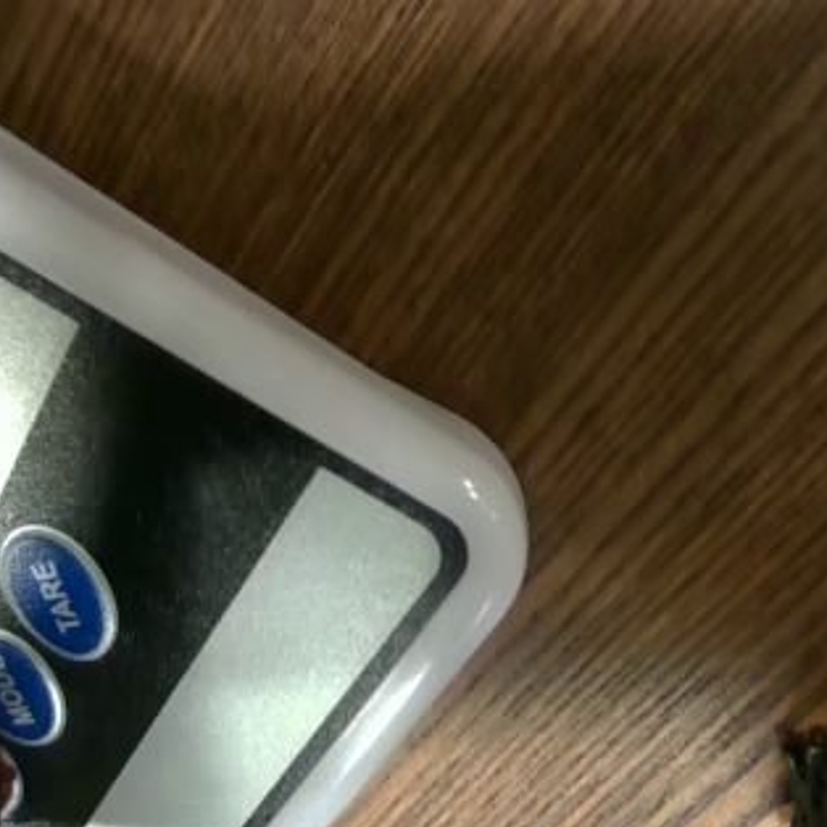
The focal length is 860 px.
Q: How wide is the blue button at (56, 591) from the gripper's point of view? Reply in plain English.
A: Edge to edge, the blue button at (56, 591) spans 1.5 cm.
Q: Depth to the blue button at (56, 591), please. Reply in plain English.
A: The camera depth at the blue button at (56, 591) is 8.5 cm.
